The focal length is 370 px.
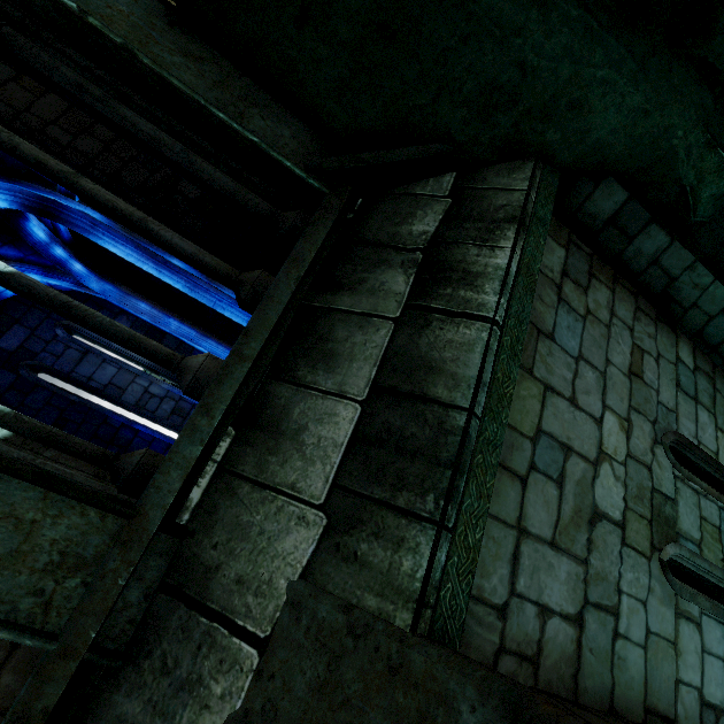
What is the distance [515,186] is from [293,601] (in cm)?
315

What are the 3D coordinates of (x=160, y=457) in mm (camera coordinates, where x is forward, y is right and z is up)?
(2362, -1294, -617)

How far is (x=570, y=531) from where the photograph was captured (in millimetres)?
2478

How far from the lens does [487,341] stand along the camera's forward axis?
96.4 inches

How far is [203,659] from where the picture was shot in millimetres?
1697

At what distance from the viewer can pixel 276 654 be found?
1649mm

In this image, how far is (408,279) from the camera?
261 centimetres

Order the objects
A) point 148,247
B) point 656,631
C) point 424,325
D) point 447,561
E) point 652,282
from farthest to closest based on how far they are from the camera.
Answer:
point 148,247, point 652,282, point 656,631, point 424,325, point 447,561

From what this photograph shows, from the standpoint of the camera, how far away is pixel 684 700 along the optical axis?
256 centimetres

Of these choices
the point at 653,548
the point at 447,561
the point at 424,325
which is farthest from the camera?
the point at 653,548

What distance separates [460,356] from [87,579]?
226 cm

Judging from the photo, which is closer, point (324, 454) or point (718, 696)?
point (324, 454)

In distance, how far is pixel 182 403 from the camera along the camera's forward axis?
8.03m

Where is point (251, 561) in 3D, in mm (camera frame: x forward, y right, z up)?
(1867, -561, -1010)

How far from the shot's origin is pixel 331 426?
2.15m

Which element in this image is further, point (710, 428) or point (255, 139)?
point (710, 428)

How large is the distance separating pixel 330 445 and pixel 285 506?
0.40 meters

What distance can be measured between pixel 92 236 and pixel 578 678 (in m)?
6.77

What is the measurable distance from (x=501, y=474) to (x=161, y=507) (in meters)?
1.99

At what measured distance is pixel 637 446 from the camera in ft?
9.97

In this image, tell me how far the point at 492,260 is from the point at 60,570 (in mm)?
3003

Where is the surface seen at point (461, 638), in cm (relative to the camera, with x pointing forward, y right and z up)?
(189, 51, -141)

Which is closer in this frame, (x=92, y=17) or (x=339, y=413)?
(x=339, y=413)
